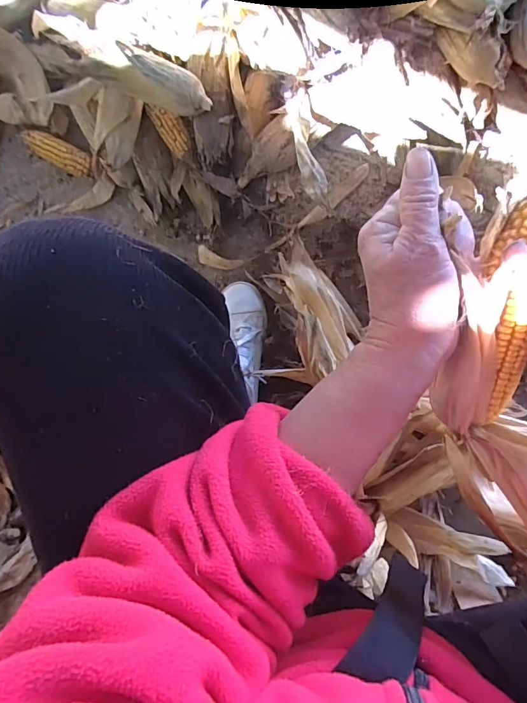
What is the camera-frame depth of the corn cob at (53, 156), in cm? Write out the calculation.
Opposite edges: (20, 133), (92, 171)
Physical size across the line of sight ≈ 13.5 cm
Apparent size = √((92 - 20)² + (171 - 133)²) = 81 px
Focal length ≈ 450 px
Depth = focal length · physical size / apparent size = 450 · 13.5 / 81 = 75.0 cm
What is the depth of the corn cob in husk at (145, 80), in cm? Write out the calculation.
Opposite edges: (88, 54), (210, 111)
Physical size across the line of sight ≈ 18.7 cm
Apparent size = √((210 - 88)² + (111 - 54)²) = 135 px
Depth = focal length · physical size / apparent size = 450 · 18.7 / 135 = 62.3 cm
